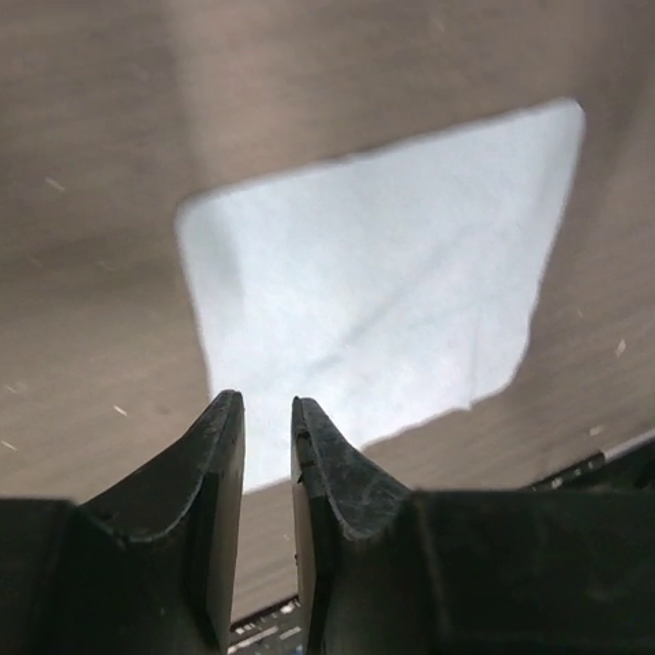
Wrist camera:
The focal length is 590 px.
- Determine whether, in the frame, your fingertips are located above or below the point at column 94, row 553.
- Above.
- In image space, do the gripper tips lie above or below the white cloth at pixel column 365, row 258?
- Below.
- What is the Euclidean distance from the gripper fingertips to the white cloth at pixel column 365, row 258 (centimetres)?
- About 6.9 centimetres.
